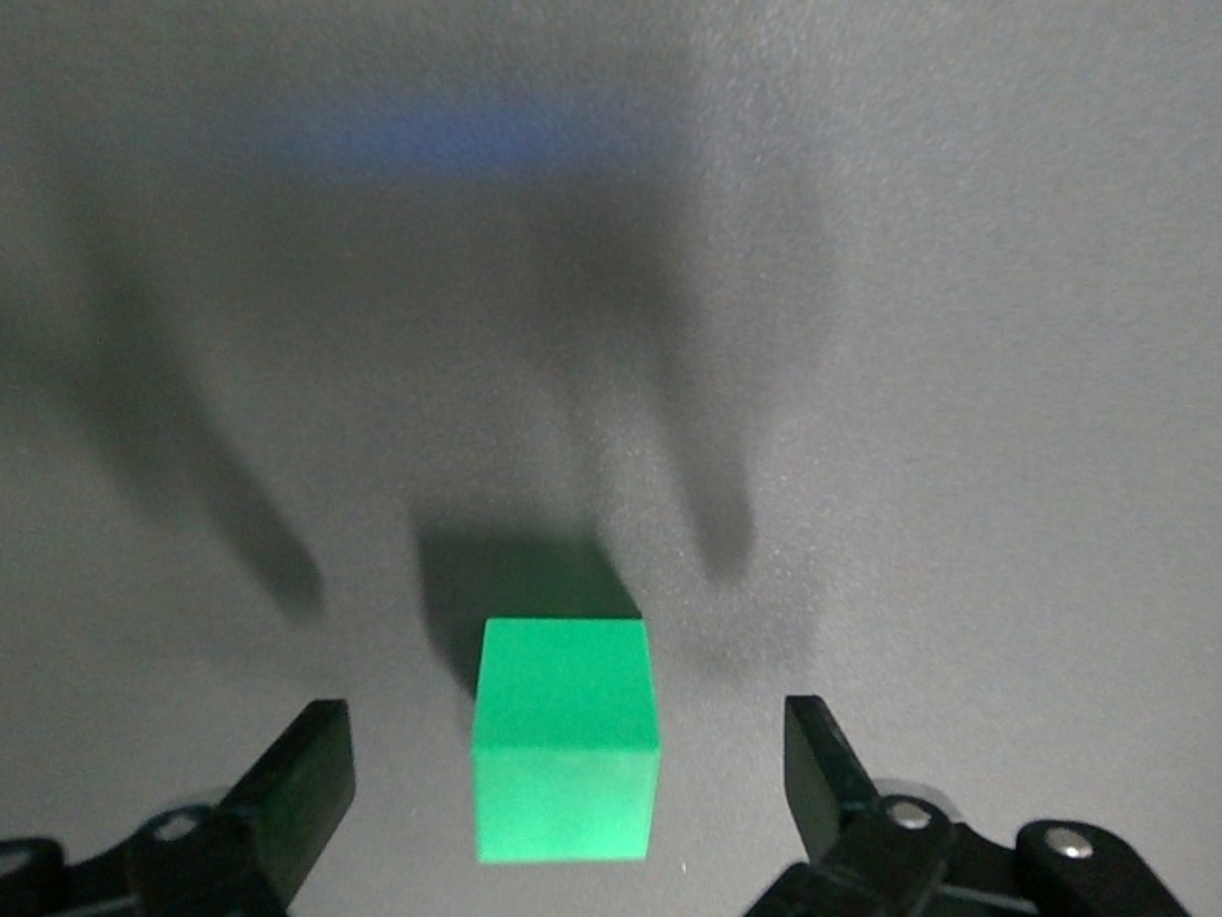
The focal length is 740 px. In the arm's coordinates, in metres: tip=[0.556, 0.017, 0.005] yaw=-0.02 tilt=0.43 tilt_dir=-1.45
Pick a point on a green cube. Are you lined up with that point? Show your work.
Green cube: at (566, 744)
Spot straight below the gripper: (570, 746)
Offset right in the picture ≈ 0.001 m
Offset up in the picture ≈ 0.023 m
Picture right, in the arm's axes = (cos(yaw), sin(yaw)) = (cos(-0.02), sin(-0.02)) = (1.000, -0.020)
Picture up, in the arm's axes = (-sin(yaw), cos(yaw)) = (0.020, 1.000)
Move = offset right × picture right + offset up × picture up = 0.001 × (1.000, -0.020) + 0.023 × (0.020, 1.000) = (0.001, 0.023) m
New position = tip + move = (0.556, 0.017) + (0.001, 0.023) = (0.557, 0.040) m
Distance to move = √(0.001² + 0.023²) = 0.023 m
Lined up (within 0.02 m)? 0.023 ≥ 0.02, so no
